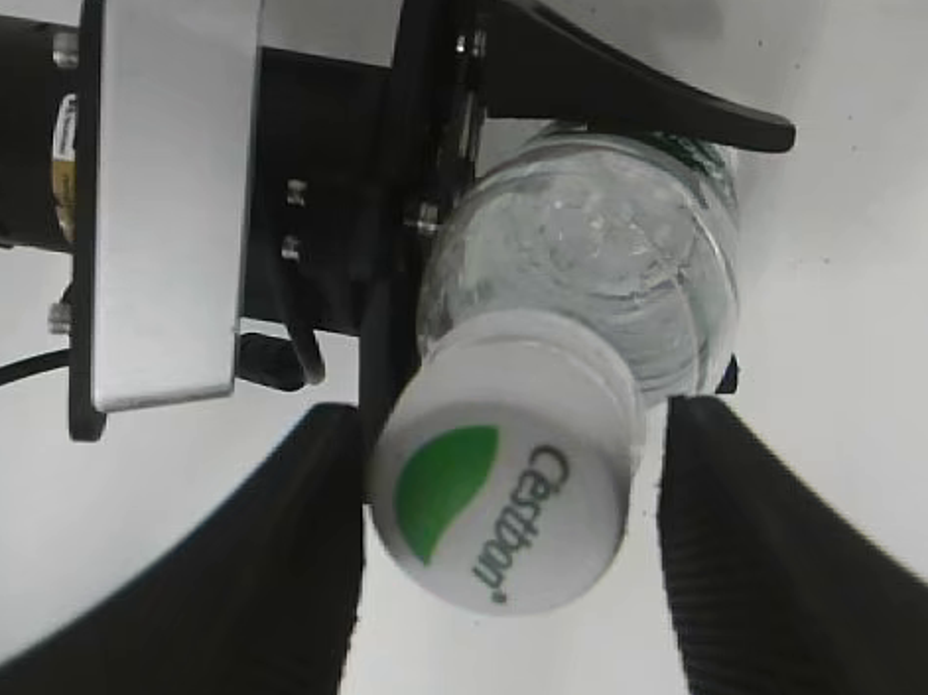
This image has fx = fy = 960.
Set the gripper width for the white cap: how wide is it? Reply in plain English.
It's about 27 mm across.

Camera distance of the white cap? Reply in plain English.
101 mm.

